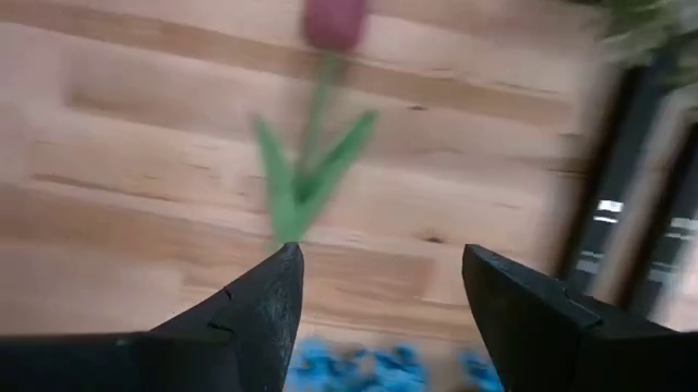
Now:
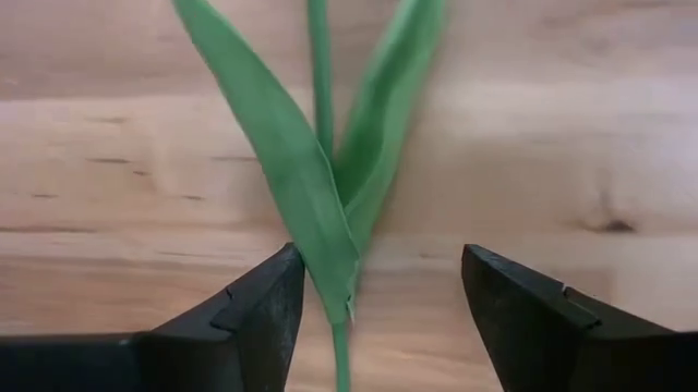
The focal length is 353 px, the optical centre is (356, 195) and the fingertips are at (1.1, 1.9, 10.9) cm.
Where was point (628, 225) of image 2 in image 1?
[439, 240]
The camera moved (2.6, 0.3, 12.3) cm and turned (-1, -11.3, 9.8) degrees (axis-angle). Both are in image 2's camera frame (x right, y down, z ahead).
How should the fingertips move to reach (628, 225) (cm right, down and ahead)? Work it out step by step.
Same point in image 1: (439, 240)
Lens distortion: small
Corrected for the turn = (439, 240) rotated by (1, 11.3, -9.8) degrees = (523, 215)
Disparity in x = 523 - 628 = -105 px
Pixels from centre = 523 - 356 = 167 px
Depth = (focal length · move right - pixels from centre · move ahead) / disparity = (353 · 2.6 - 167 · 12.3) / (-105) = (917.8 - 2054.1) / (-105) = -1136.3 / (-105) = 10.8 cm
Right of the camera = (x - centre x) · depth / focal length = (628 - 356) · 10.8 / 353 = 8.3 cm
Down from the camera = (y - centre y) · depth / focal length = (225 - 195) · 10.8 / 353 = 0.9 cm
From the fingertips = (right, down, depth) - fingertips = (8.3, 0.9, 10.8) - (1.1, 1.9, 10.9) = (7.2, -1.0, -0.1) cm
Between the fingers? no
